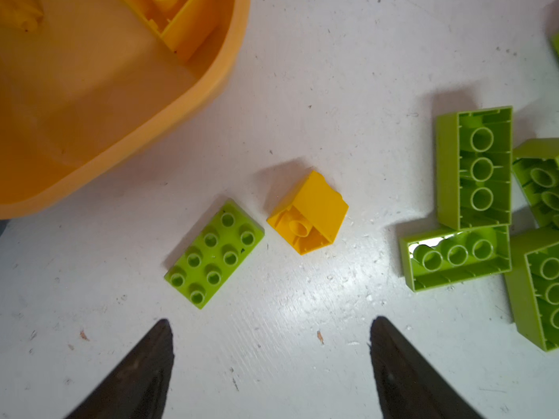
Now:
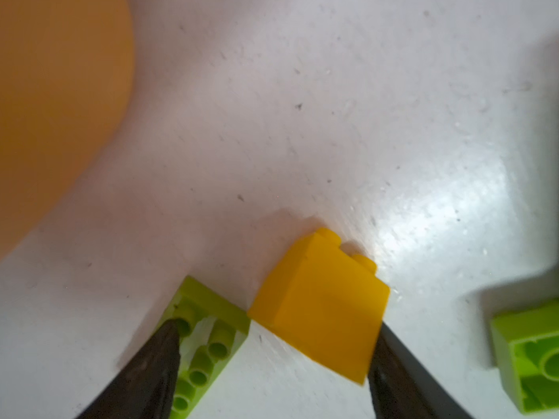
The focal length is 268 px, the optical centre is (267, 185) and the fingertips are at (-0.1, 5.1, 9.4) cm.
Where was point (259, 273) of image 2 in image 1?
[273, 200]
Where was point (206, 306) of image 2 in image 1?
[239, 215]
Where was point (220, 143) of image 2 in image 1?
[265, 119]
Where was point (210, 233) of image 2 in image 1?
[248, 171]
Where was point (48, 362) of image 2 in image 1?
[110, 257]
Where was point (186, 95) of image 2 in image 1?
[251, 90]
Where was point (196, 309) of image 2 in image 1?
[235, 214]
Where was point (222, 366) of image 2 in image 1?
[248, 252]
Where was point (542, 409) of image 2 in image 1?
[423, 288]
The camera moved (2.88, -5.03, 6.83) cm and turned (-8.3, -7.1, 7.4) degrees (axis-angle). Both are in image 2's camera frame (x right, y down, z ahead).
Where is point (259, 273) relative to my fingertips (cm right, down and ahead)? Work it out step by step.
Match in image 1: (273, 200)
Lens distortion: small
With the camera's turn undone = (273, 200) rotated by (8.3, 7.1, -7.4) degrees = (306, 158)
Disparity in y = 158 − 273 = -115 px
Pixels from centre = 158 − 185 = -27 px
Depth = (focal length × move down − pixels from centre × move ahead) / disparity = (268 × (-5.03) − (-27) × 6.83) / (-115) = (-1348.04 − (-184.41)) / (-115) = -1163.63 / (-115) = 10.1 cm
Right of the camera ≈ -0.3 cm
Down from the camera ≈ 3.1 cm
Offset = (right, down, depth) − fingertips = (-0.3, 3.1, 10.1) − (-0.1, 5.1, 9.4) = (-0.2, -2.0, 0.7) cm
Between the fingers? no
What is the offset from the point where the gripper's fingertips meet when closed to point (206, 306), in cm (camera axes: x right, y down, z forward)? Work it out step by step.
Match in image 1: (239, 215)
Lens distortion: small
With the camera's turn undone = (239, 215) rotated by (8.3, 7.1, -7.4) degrees = (274, 177)
Disparity in y = 177 − 306 = -129 px
Pixels from centre = 177 − 185 = -8 px
Depth = (focal length × move down − pixels from centre × move ahead) / disparity = (268 × (-5.03) − (-8) × 6.83) / (-129) = (-1348.04 − (-54.64)) / (-129) = -1293.4 / (-129) = 10.0 cm
Right of the camera ≈ -2.3 cm
Down from the camera ≈ 4.3 cm
Offset = (right, down, depth) − fingertips = (-2.3, 4.3, 10.0) − (-0.1, 5.1, 9.4) = (-2.2, -0.8, 0.6) cm
Between the fingers? maybe
